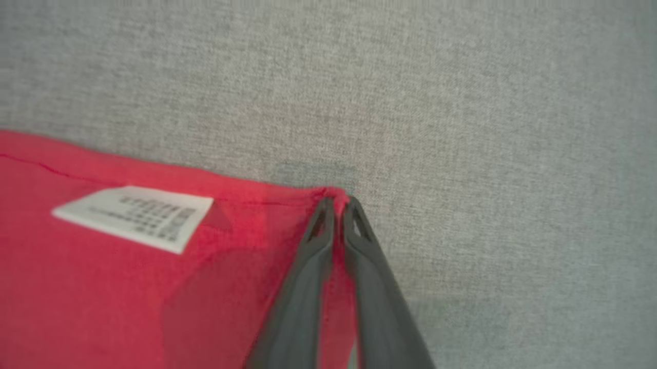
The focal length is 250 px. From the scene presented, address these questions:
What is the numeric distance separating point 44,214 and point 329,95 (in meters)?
0.112

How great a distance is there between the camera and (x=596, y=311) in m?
0.130

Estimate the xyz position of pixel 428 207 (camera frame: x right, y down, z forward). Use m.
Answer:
(0.044, 0.011, 0.109)

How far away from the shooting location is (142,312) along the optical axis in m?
0.091

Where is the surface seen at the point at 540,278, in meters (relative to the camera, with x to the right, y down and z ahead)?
(0.105, 0.047, 0.121)

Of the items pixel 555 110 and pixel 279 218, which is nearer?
pixel 279 218

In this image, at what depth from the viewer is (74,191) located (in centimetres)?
8.5

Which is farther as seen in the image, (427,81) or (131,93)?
(427,81)

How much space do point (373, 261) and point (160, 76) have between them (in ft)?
0.319

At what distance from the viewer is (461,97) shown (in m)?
0.112

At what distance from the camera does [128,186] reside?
0.086 metres

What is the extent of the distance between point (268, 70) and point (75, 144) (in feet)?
0.241

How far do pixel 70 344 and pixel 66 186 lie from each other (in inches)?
2.29

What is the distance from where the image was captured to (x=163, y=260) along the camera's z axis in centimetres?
9.3

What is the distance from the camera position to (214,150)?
9.4 centimetres

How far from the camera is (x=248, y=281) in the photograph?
9.6 cm

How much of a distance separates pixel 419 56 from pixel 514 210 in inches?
3.31

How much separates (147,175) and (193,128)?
0.89 inches

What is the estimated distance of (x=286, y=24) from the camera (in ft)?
0.323

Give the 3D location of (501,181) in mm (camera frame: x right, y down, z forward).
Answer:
(81, -1, 116)
